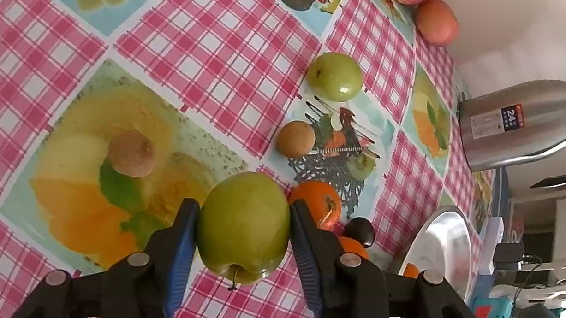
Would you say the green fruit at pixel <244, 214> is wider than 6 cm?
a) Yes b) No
b
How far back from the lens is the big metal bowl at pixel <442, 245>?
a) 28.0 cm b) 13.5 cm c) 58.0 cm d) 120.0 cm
a
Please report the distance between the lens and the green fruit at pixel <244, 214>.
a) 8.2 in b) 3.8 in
b
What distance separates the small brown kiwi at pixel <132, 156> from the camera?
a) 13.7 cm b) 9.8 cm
a
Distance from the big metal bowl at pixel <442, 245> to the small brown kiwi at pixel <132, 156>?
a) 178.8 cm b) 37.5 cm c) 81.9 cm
b
